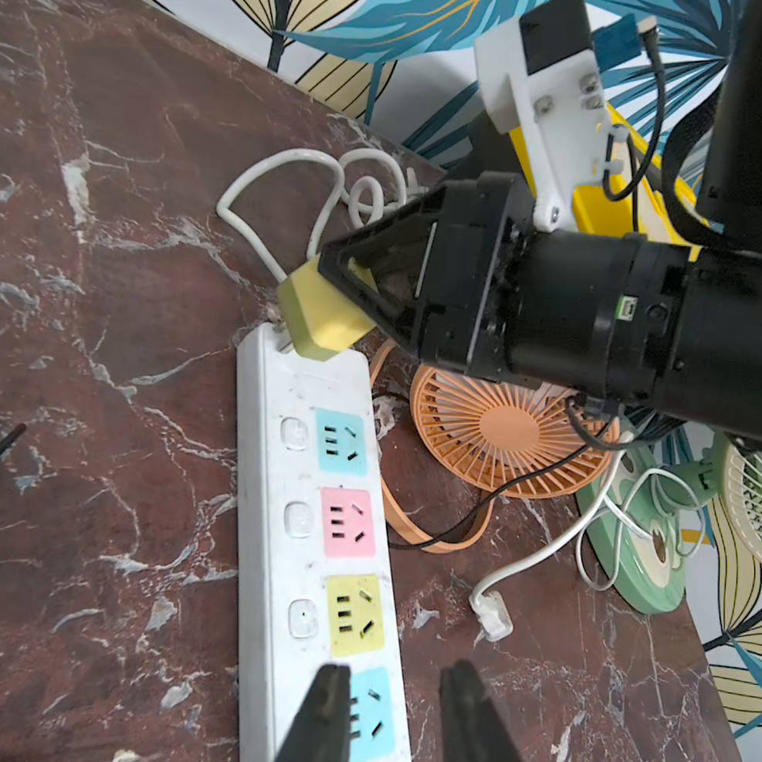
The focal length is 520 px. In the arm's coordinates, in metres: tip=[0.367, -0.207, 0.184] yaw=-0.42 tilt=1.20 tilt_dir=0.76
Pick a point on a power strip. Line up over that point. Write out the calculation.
Power strip: pixel (315, 558)
Going straight down, the gripper lands at: (83, 715)
Error right in the image ~ 0.077 m
Error up in the image ~ 0.064 m
Image right, in the arm's axes = (cos(yaw), sin(yaw)) = (cos(-0.42), sin(-0.42)) = (0.913, -0.408)
Image up, in the arm's axes = (-sin(yaw), cos(yaw)) = (0.408, 0.913)
Move = error right * image right + error up * image up = 0.077 * (0.913, -0.408) + 0.064 * (0.408, 0.913) = (0.096, 0.027) m
Goal = tip + move = (0.367, -0.207) + (0.096, 0.027) = (0.463, -0.180) m
Distance to move = sqrt(0.096**2 + 0.027**2) = 0.100 m
Lined up to begin with (within 0.02 m)? 0.100 >= 0.02, so no
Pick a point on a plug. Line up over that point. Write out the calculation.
Plug: pixel (485, 604)
Going straight down, the gripper lands at: (83, 715)
Error right in the image ~ 0.214 m
Error up in the image ~ 0.064 m
Image right, in the arm's axes = (cos(yaw), sin(yaw)) = (cos(-0.42), sin(-0.42)) = (0.913, -0.408)
Image up, in the arm's axes = (-sin(yaw), cos(yaw)) = (0.408, 0.913)
Move = error right * image right + error up * image up = 0.214 * (0.913, -0.408) + 0.064 * (0.408, 0.913) = (0.221, -0.029) m
Goal = tip + move = (0.367, -0.207) + (0.221, -0.029) = (0.588, -0.236) m
Distance to move = sqrt(0.221**2 + (-0.029)**2) = 0.223 m
Lined up to begin with (within 0.02 m)? 0.223 >= 0.02, so no
